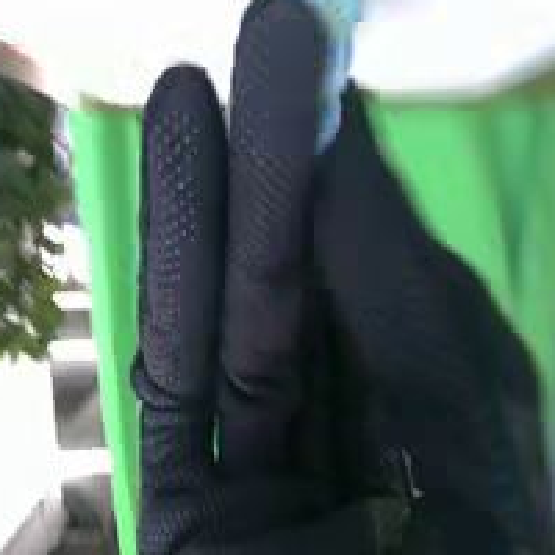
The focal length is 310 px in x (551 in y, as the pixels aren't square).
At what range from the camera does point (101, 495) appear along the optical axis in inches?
125.62

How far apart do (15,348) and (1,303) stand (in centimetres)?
21.6

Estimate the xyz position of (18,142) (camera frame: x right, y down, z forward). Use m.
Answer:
(-1.947, -0.568, 2.307)

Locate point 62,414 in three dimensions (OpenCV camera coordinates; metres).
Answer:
(-2.477, 0.890, 3.524)

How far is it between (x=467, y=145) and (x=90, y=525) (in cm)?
380.4

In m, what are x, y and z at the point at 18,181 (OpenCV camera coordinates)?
(-1.892, -0.393, 2.239)

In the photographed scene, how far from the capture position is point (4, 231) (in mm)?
2253

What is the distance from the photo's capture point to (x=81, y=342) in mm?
3682

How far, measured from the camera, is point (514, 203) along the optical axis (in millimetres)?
1129

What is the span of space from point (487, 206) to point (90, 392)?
13.275 ft

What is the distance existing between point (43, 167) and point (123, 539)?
1.942 meters

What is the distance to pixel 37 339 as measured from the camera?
2.508m

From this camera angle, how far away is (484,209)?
44.86 inches

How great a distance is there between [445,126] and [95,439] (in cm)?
361.7

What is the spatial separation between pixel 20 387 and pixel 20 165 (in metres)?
1.283

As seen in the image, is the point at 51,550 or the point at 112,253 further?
the point at 51,550

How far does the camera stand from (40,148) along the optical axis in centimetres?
236.9

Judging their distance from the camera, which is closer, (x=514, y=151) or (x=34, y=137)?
(x=514, y=151)

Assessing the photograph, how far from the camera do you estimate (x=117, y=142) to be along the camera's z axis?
1.151 m

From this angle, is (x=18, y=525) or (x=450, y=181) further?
(x=18, y=525)

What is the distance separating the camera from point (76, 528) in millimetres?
3173
